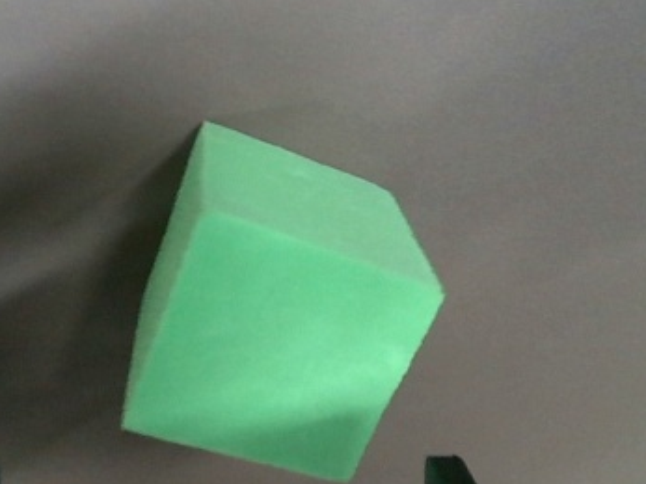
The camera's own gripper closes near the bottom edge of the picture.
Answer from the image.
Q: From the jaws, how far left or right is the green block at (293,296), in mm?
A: 17 to the right
